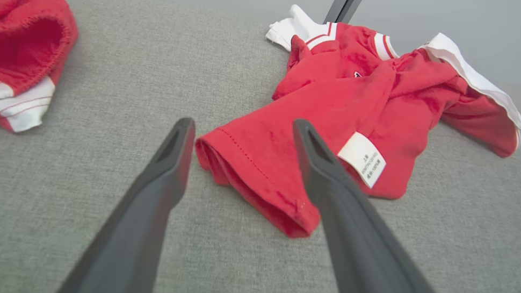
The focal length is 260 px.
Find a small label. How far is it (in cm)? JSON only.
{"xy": [359, 152], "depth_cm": 18.1}
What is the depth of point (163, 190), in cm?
7.4
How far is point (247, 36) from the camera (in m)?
0.32
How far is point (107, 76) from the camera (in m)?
0.22
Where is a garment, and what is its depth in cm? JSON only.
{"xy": [369, 92], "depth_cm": 21.5}
